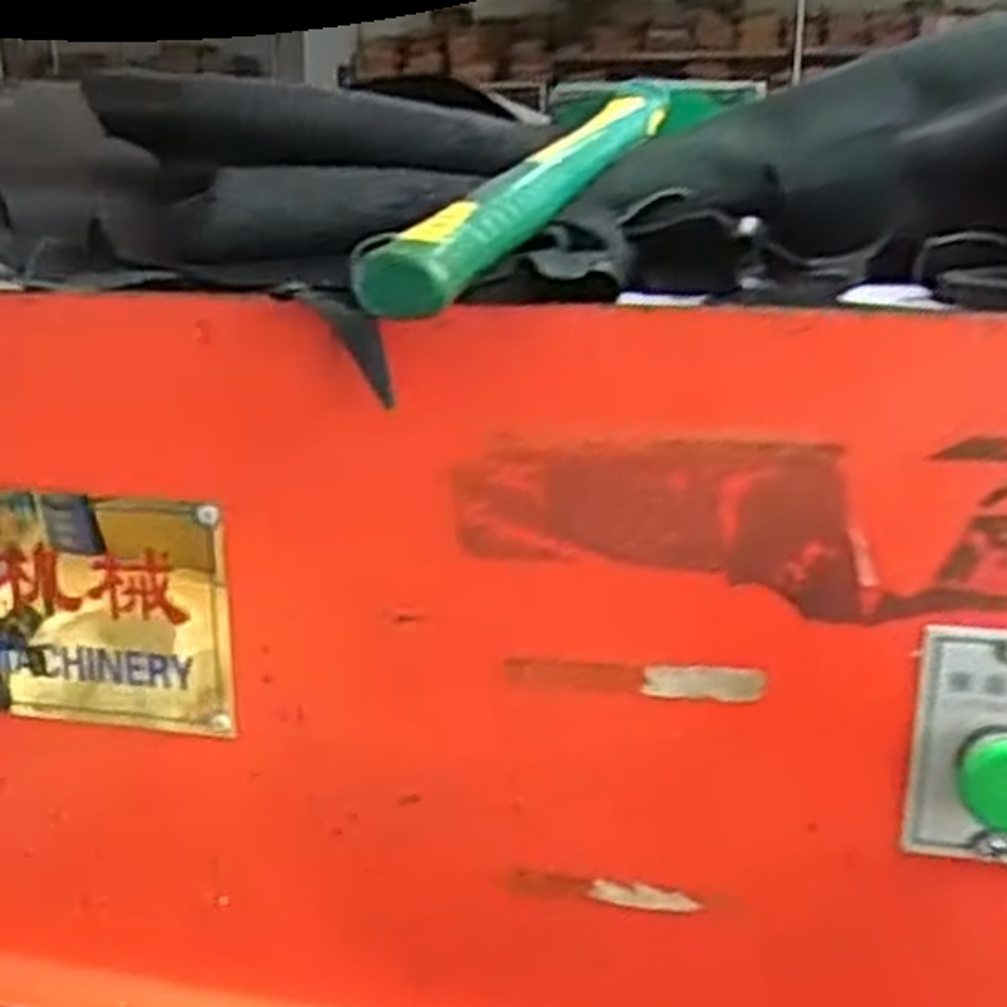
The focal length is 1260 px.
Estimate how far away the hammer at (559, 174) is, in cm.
49.4
